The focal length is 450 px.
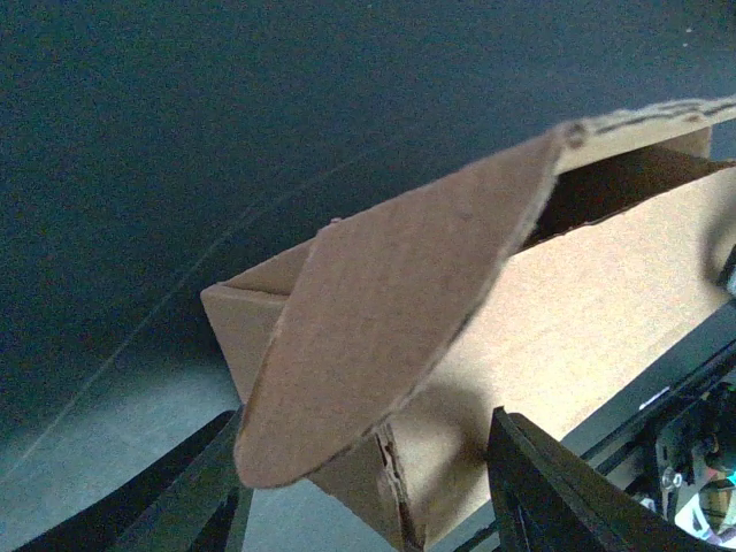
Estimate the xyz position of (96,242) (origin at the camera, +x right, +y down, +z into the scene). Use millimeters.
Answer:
(-82, -11, 135)

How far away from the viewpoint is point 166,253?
0.478 feet

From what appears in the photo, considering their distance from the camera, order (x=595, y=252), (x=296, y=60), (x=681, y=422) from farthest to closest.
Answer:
(x=681, y=422)
(x=296, y=60)
(x=595, y=252)

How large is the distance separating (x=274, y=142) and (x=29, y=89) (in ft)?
0.238

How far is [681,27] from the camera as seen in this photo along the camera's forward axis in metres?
0.342

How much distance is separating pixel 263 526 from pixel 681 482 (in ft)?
1.029

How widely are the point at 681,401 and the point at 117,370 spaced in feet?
1.230

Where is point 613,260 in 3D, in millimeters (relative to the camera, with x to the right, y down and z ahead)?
(67, -5, 123)

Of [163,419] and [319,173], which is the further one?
[319,173]

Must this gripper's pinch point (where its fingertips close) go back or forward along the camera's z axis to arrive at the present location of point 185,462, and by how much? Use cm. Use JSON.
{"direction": "back", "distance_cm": 2.8}

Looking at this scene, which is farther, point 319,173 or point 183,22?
point 319,173

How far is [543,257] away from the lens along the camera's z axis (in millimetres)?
106

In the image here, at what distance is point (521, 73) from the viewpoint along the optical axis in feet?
0.789

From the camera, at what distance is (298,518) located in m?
0.172

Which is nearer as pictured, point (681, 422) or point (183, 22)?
point (183, 22)

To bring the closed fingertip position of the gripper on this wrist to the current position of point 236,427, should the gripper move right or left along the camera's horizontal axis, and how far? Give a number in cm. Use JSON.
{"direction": "left", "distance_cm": 2.5}

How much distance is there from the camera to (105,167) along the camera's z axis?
136 mm

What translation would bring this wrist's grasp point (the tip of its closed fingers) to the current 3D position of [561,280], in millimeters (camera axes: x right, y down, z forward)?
(46, -33, 15)

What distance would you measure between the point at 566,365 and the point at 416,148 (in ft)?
0.403

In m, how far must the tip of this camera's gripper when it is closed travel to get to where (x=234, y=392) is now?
0.079

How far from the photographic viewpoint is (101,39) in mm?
135

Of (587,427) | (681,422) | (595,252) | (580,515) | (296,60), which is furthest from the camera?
(681,422)

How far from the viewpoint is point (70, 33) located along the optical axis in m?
0.131

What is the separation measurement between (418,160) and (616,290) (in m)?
0.107

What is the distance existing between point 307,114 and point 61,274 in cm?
10.0

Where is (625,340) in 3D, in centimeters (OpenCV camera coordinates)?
(7.3, 1.8, 12.9)

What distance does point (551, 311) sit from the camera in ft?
0.355
